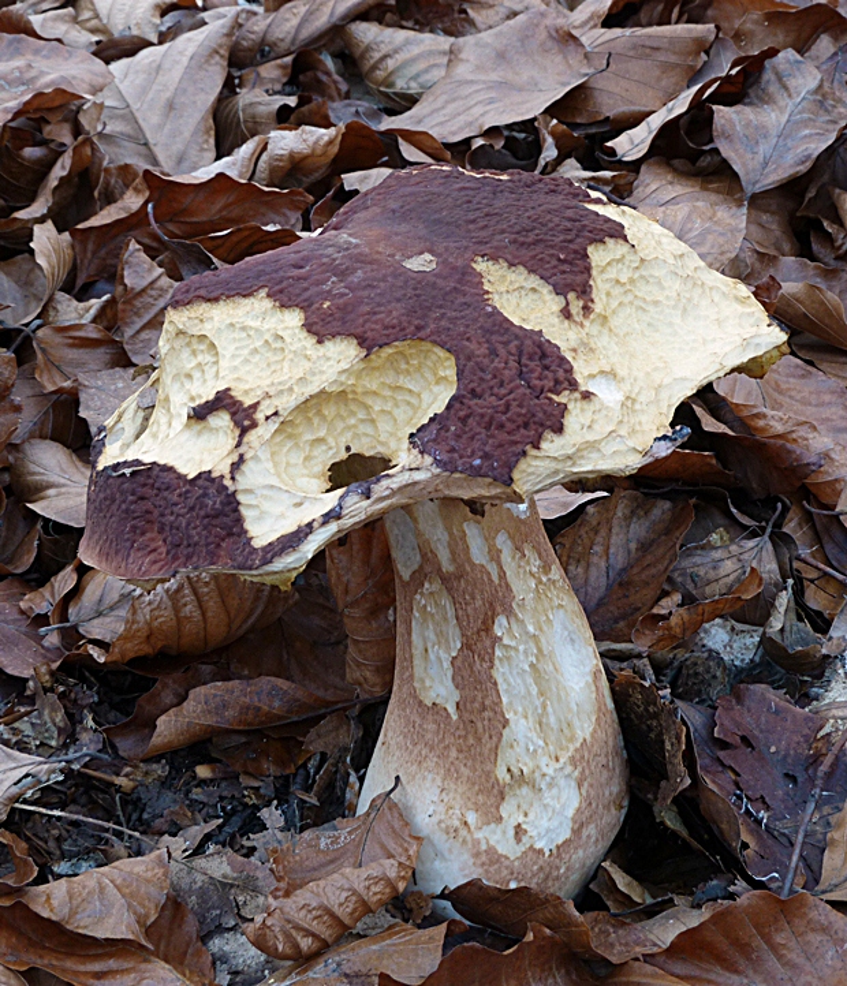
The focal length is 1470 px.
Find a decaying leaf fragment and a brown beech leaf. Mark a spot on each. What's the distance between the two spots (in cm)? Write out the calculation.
Decaying leaf fragment: at (335, 880), depth ≈ 34.3 cm
Brown beech leaf: at (570, 921), depth ≈ 33.9 cm
Gap in the image plane ≈ 5.5 cm
Depth gap = 34.3 - 33.9 = 0.4 cm
Straight-line distance = sqrt(gap in the image plane^2 + depth gap^2) = sqrt(5.5^2 + 0.4^2) = 5.5 cm
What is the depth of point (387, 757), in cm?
37.8
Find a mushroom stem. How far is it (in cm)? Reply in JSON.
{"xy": [496, 705], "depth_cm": 35.7}
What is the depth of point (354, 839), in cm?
36.4
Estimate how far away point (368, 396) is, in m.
0.306
